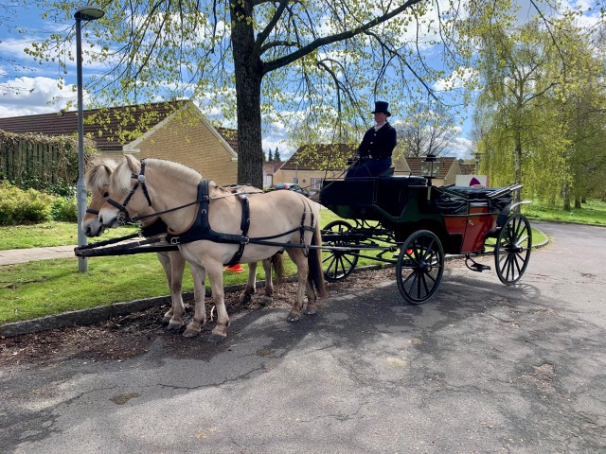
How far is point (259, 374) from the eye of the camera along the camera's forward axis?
3.93 meters

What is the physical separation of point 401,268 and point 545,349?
76.1 inches

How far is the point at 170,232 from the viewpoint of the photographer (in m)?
4.52

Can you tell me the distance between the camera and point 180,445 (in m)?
2.82

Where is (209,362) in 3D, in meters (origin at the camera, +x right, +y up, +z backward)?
(-0.90, -1.31, -4.13)

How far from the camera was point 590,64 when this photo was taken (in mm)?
8977

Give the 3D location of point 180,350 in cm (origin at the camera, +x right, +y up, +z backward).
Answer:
(-127, -128, -441)

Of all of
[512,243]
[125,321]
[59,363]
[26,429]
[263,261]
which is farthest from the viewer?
[512,243]

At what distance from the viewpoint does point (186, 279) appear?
22.4ft

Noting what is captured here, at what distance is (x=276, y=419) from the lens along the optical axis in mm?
3160

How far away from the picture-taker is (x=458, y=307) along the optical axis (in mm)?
6242

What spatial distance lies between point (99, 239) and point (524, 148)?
24.7 m

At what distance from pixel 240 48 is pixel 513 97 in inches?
915

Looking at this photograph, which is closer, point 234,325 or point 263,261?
point 234,325

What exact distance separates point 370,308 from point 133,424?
3751 millimetres

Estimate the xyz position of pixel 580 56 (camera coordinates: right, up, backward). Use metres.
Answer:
(5.79, 3.56, -8.91)

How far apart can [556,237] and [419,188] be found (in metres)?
12.5

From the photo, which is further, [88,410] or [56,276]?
[56,276]

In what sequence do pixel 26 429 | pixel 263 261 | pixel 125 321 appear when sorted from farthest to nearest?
pixel 263 261
pixel 125 321
pixel 26 429

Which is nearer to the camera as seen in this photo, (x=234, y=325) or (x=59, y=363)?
(x=59, y=363)

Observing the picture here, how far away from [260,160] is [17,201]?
7.31 metres

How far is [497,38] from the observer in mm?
9031

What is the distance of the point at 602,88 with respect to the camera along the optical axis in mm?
27000
